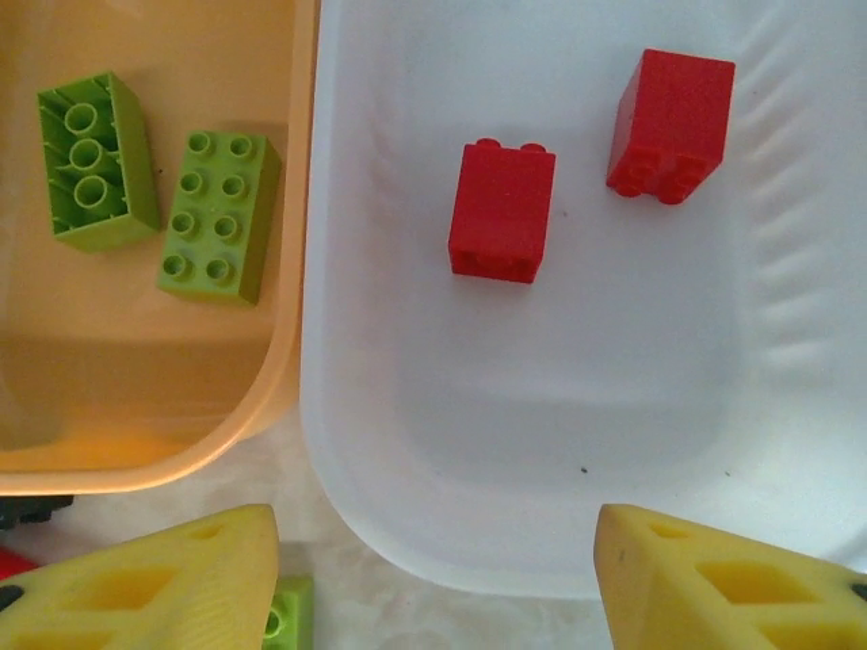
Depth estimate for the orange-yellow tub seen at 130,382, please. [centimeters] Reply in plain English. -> The orange-yellow tub seen at 130,382 is at a depth of 20.8 cm.
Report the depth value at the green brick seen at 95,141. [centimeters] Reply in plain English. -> The green brick seen at 95,141 sits 20.2 cm from the camera.
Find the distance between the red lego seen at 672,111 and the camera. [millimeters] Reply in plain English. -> The range from the camera to the red lego seen at 672,111 is 181 mm.
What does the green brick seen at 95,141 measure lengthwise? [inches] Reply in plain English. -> Judging from the image, the green brick seen at 95,141 is about 2.6 in long.
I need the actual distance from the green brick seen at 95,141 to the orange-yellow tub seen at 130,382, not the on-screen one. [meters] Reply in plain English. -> Straight-line distance, the green brick seen at 95,141 to the orange-yellow tub seen at 130,382: 0.094 m.
